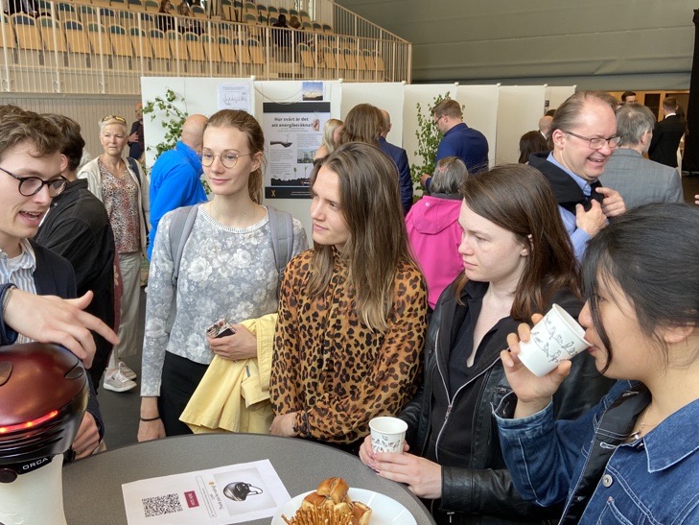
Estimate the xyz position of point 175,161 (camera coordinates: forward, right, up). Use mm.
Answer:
(4226, -1125, 652)

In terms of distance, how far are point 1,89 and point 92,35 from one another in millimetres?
1948

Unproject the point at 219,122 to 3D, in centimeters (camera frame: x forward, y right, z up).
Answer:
(228, -45, 49)

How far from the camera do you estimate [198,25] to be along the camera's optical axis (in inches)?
459

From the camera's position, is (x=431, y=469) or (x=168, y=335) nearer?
(x=431, y=469)

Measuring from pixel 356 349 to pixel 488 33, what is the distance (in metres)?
14.5

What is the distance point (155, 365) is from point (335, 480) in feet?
3.49

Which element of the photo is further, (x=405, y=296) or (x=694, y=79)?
(x=694, y=79)

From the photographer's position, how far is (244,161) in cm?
221

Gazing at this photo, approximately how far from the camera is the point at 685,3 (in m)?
12.7

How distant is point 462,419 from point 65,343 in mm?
939

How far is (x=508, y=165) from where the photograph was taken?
68.3 inches

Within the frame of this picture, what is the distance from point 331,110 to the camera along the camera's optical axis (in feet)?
19.4

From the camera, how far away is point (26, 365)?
1.01 metres

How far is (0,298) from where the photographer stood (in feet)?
3.66

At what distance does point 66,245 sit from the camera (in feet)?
8.42

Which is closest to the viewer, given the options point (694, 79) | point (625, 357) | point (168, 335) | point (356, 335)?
point (625, 357)

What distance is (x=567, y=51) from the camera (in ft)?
46.3

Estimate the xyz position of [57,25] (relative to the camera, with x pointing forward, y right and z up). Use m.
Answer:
(9.30, -4.21, 3.41)

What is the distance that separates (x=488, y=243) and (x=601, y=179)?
2.04 meters

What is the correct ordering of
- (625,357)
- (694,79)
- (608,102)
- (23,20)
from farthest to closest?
1. (694,79)
2. (23,20)
3. (608,102)
4. (625,357)

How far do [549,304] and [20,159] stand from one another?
1.28 meters
